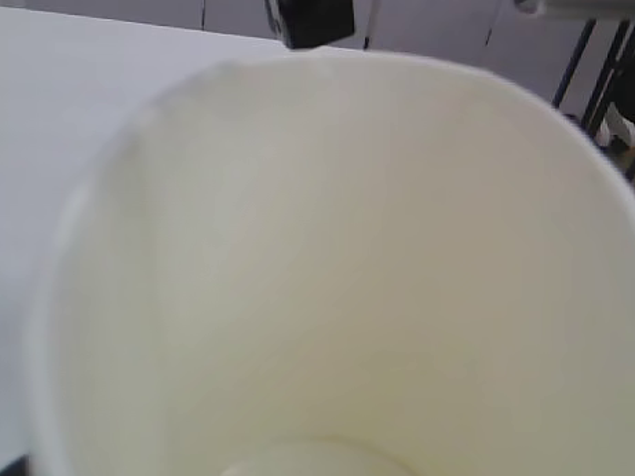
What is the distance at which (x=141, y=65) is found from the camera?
420 mm

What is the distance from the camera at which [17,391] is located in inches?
8.87

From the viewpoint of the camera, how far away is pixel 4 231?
0.929ft

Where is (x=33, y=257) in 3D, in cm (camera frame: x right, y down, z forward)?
(-11.4, 0.8, 27.4)

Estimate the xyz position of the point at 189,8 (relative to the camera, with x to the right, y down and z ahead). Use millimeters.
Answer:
(-289, -517, 1512)

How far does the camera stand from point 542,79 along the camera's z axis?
6.025 ft

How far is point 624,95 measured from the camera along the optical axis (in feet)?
4.416

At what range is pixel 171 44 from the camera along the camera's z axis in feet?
1.479

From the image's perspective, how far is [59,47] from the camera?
0.419 m

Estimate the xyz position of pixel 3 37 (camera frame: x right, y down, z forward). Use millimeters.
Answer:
(-193, -124, 416)

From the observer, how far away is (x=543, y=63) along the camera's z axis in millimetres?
1802

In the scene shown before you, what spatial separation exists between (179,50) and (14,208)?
0.191 m

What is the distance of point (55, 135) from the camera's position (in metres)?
0.344
